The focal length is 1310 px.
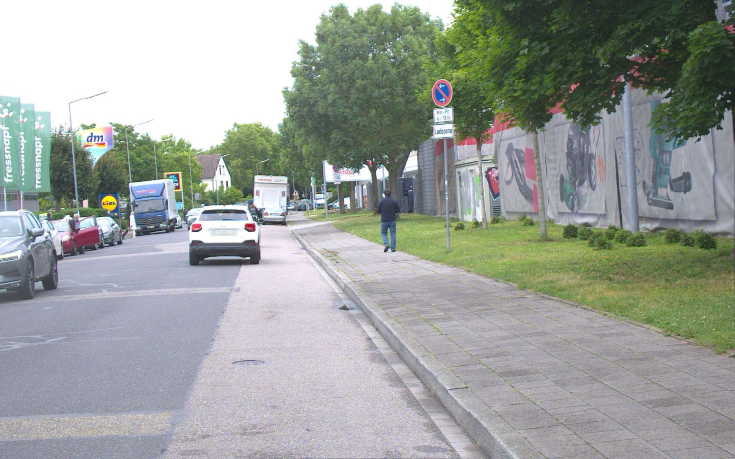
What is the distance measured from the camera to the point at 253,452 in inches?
313

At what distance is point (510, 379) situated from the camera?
9.90m

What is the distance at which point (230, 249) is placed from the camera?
3261 cm

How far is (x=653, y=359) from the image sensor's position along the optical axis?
33.6 feet

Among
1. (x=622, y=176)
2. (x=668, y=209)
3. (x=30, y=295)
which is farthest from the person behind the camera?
(x=622, y=176)

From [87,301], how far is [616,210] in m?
16.4

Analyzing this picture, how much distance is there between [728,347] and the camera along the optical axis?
10.2 meters

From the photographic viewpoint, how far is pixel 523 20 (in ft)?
59.9

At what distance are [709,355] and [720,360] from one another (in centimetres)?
24

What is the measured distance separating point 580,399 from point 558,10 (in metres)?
10.2

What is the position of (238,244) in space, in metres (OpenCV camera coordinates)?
(-3.15, 0.50, 32.60)

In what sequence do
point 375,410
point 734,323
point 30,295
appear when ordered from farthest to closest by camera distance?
point 30,295
point 734,323
point 375,410

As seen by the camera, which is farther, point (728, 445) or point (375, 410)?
point (375, 410)

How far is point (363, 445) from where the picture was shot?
27.3ft

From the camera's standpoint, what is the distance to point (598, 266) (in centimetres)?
2008

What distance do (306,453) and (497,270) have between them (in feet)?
45.3

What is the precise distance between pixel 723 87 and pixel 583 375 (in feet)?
22.7

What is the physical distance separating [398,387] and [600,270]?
892 centimetres

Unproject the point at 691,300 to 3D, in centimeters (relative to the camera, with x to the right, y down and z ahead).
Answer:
(345, 80, 1388)

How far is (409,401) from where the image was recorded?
10.2 m

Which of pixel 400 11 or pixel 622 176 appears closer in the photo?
pixel 622 176

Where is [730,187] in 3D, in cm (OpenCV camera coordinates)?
(694, -71, 2495)

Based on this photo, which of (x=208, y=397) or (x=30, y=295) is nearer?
(x=208, y=397)
